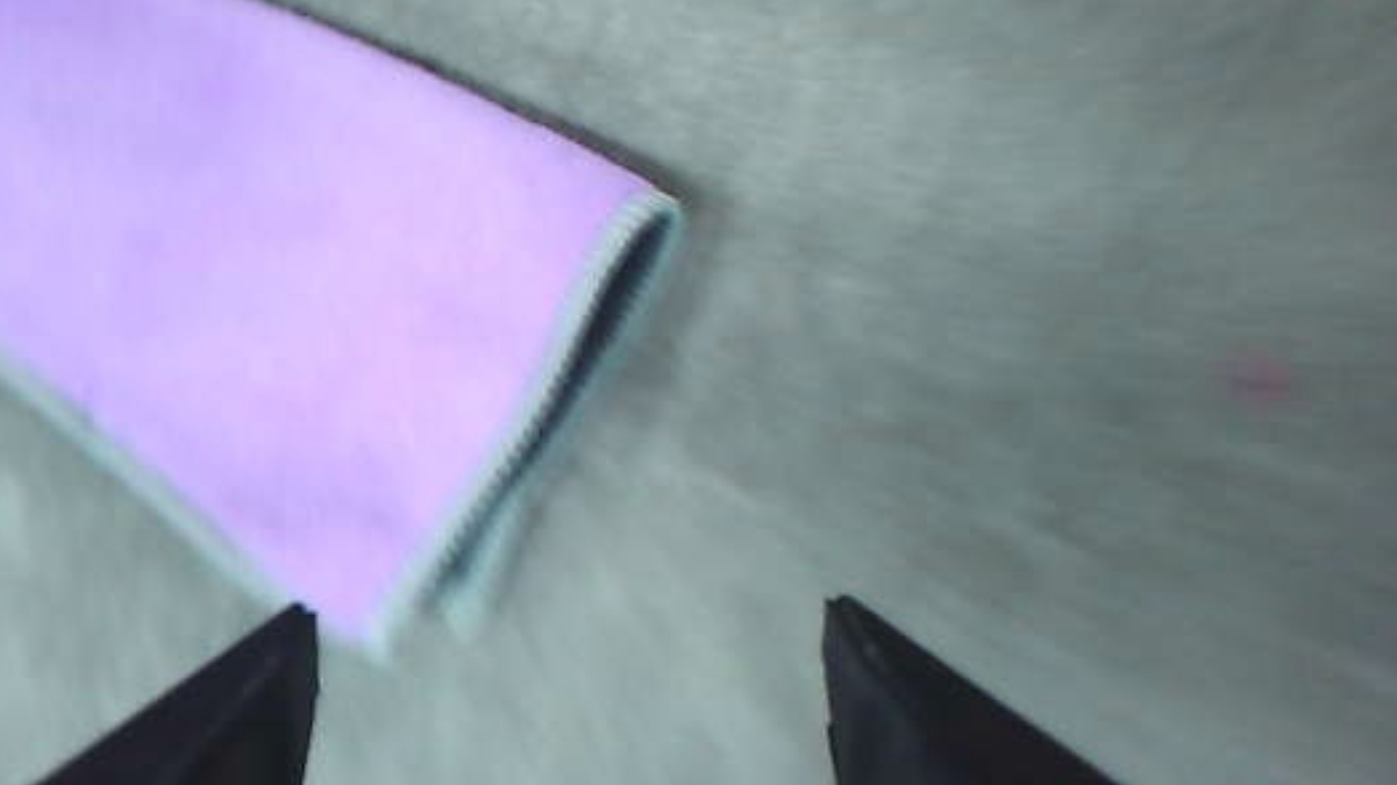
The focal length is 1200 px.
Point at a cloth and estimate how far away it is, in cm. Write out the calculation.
Pixel: (313, 289)
Edge pixels: (83, 435), (305, 20)
Size in the image = sqrt((305 - 83)^2 + (435 - 20)^2) = 471 px
Physical size: about 11.4 cm
Depth = focal length * physical size / size in the image = 1200 * 11.4 / 471 = 29.0 cm
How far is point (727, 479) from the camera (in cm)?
23.9
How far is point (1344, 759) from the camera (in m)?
0.19
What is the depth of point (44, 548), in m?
0.30
